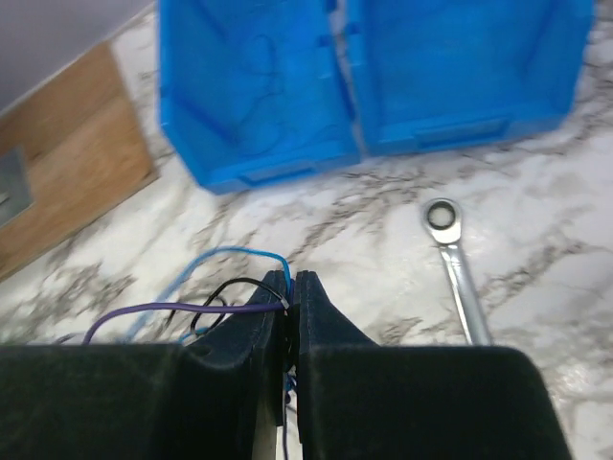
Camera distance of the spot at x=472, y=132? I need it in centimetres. 30.4 centimetres
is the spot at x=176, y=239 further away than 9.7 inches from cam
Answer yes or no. Yes
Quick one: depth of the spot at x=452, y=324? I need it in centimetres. 31.7 centimetres
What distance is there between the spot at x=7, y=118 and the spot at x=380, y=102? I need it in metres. 0.518 metres
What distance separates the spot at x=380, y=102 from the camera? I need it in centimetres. 36.3 centimetres
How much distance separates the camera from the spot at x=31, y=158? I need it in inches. 19.3 inches
